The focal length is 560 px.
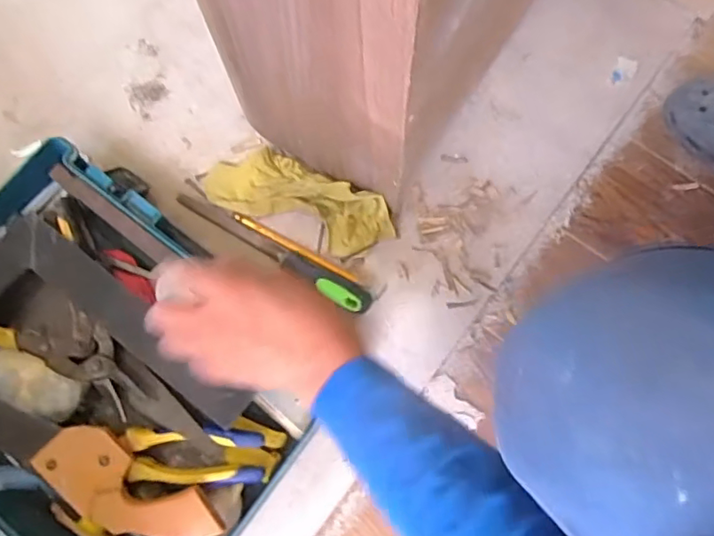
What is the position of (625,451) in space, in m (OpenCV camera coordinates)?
(0.109, 0.074, 0.225)

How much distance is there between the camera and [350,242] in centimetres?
63.2

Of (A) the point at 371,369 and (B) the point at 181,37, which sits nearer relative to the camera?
(A) the point at 371,369

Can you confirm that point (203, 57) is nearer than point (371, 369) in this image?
No

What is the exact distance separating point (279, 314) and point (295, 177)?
27.6cm

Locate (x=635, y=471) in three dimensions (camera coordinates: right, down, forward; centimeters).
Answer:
(11.3, 8.2, 22.5)

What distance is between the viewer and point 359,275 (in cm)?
62.8

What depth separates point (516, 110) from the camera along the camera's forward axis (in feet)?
2.213

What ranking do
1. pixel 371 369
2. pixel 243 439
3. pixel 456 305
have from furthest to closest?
1. pixel 456 305
2. pixel 243 439
3. pixel 371 369

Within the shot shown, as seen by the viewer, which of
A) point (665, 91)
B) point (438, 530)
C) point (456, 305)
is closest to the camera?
point (438, 530)

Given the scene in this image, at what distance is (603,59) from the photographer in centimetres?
68.3

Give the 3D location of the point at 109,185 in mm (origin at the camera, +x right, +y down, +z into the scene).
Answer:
(-260, -86, 595)

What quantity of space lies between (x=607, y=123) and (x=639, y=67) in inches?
3.39

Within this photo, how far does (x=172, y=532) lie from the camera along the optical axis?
50.0cm

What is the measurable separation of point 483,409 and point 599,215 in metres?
0.260

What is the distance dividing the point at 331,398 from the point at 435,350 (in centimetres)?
24.8

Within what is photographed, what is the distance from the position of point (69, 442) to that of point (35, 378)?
0.082 m

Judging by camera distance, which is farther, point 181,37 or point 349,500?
point 181,37

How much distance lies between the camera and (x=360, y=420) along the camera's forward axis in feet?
1.230

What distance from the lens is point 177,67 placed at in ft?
2.273

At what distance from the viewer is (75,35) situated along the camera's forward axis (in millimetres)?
723

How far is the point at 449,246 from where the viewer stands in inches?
24.94

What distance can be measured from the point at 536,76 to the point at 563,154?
0.103 metres
